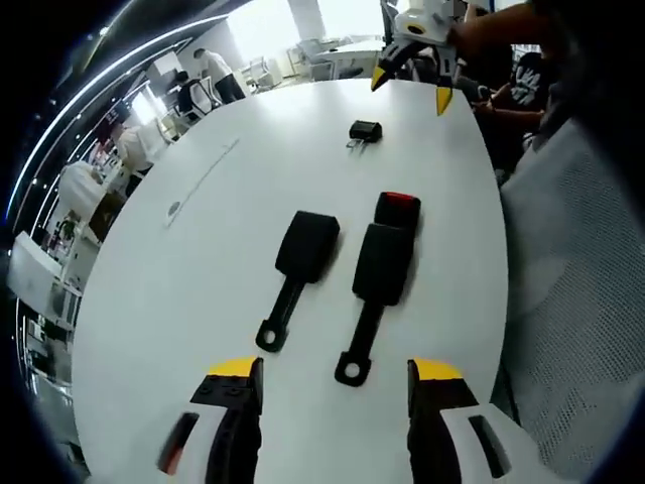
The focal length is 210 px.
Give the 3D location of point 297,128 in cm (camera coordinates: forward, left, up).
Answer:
(41.3, 7.7, 28.6)

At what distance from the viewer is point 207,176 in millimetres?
403

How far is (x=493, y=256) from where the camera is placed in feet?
0.660

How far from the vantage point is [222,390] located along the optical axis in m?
0.063

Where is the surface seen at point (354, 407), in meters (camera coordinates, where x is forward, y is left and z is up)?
(0.163, -0.021, -0.141)

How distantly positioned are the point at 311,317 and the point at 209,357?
0.144 m

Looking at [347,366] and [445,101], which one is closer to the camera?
[347,366]

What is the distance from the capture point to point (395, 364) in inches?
6.93

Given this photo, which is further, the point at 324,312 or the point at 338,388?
the point at 324,312

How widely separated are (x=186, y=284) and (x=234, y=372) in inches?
10.27

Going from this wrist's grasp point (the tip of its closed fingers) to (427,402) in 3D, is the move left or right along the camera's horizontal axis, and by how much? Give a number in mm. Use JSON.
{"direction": "right", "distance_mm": 32}

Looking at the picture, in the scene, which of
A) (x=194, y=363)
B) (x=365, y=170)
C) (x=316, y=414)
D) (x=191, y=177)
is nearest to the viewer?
(x=316, y=414)

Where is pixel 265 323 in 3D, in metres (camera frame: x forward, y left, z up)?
(0.214, 0.071, -0.071)

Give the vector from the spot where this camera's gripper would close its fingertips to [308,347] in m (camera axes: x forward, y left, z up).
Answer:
(0.084, 0.027, -0.032)

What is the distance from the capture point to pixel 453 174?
0.883 feet

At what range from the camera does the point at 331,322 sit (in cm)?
20.8

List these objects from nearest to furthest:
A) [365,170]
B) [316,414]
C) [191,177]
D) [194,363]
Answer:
[316,414] → [194,363] → [365,170] → [191,177]

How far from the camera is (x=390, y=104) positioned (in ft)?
1.344

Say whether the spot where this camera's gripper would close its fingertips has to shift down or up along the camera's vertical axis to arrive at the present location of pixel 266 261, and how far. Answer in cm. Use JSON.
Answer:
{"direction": "up", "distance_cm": 5.2}

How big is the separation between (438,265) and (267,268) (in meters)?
0.199

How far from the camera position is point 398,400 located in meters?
0.158

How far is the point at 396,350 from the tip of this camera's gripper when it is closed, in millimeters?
93

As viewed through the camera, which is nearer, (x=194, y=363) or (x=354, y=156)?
(x=194, y=363)

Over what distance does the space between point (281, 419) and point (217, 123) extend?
2.930ft

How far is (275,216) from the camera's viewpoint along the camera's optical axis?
291mm

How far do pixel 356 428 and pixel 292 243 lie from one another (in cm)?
20.2
